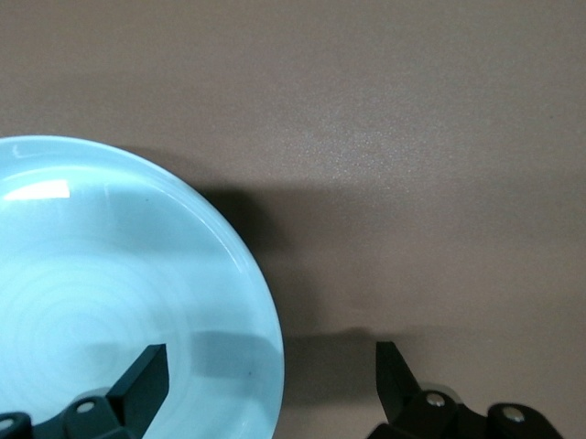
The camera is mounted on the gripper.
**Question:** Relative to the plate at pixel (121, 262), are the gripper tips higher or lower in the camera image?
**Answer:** Lower.

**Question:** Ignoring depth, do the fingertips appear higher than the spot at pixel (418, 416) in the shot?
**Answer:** Yes.

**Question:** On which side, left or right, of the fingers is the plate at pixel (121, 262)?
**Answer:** Left.

